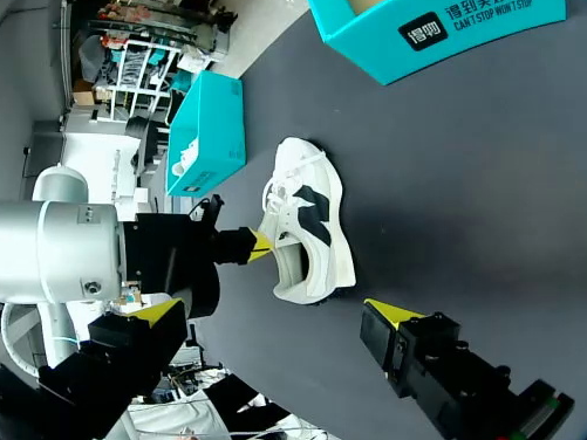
Give your best guess for how wide the shoe at 301,196 is. Report lengths in m. A rough figure will do.
Answer:
0.13
I want the one farther from the camera, the teal cardboard shoebox at 390,20 or the shoe at 301,196.
Answer:
shoe
